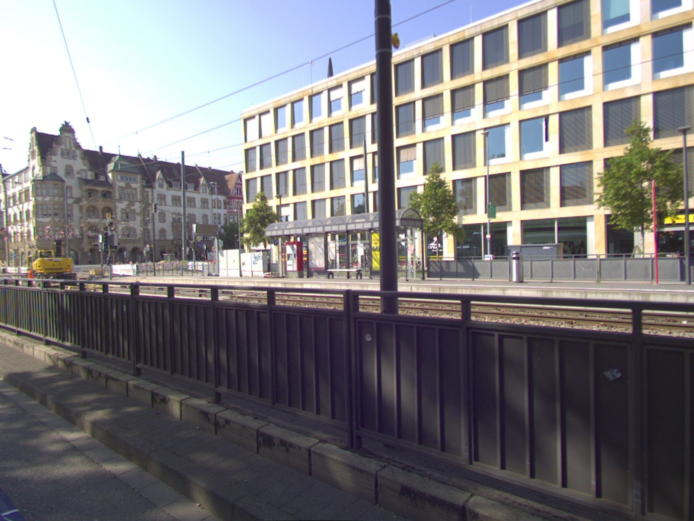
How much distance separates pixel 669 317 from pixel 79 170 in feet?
283

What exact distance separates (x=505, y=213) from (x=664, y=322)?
25.9m

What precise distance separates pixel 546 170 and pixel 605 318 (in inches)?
1053

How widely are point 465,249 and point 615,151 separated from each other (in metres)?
26.3

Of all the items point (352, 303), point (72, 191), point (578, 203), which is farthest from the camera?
point (72, 191)

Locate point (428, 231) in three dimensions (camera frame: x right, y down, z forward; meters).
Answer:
(5.84, -2.06, 31.73)

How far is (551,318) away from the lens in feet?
32.0

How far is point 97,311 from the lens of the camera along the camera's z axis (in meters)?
4.81

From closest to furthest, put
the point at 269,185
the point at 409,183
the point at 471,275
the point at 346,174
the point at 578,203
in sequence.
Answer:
the point at 471,275, the point at 578,203, the point at 409,183, the point at 346,174, the point at 269,185

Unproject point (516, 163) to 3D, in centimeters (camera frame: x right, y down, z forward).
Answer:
(1290, -715, 3394)

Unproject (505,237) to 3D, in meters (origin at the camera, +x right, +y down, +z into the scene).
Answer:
(14.67, -2.06, 41.46)

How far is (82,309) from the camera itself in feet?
17.0

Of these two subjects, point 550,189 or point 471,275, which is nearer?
point 471,275

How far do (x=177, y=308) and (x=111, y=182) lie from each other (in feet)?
262

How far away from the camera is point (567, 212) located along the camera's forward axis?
105ft

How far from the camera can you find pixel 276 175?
50.7 meters

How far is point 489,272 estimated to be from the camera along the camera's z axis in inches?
682

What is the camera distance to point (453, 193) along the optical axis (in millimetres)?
31102

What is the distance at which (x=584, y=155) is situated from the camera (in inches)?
1229

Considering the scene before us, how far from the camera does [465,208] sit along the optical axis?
3691 centimetres

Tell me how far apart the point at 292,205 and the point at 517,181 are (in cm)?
2427

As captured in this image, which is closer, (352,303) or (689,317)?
(689,317)
